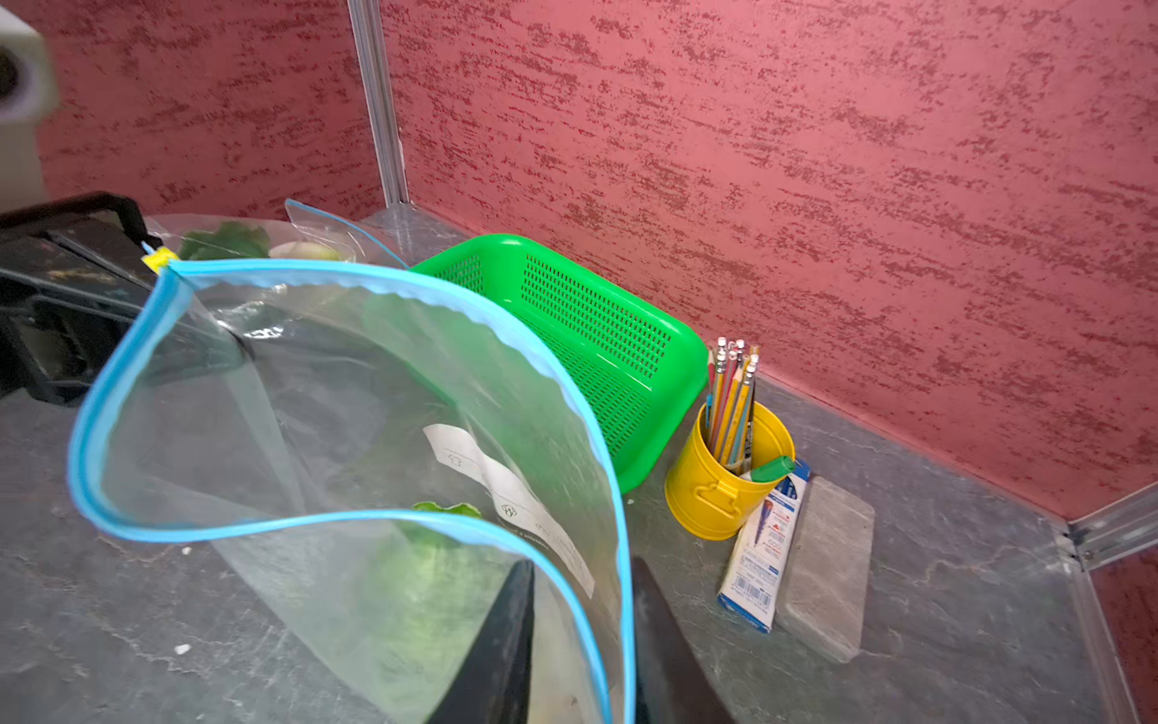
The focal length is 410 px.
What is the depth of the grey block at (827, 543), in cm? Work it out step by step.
True span ≈ 16.0 cm
Edges: (815, 650), (835, 485)
Span in the image = sqrt((835 - 815)^2 + (650 - 485)^2) = 166 px
Distance from the camera = focal length * true span / span in the image = 410 * 16.0 / 166 = 39.5 cm
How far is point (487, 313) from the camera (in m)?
0.13
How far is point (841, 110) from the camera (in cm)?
42.4
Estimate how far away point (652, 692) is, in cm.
6.5
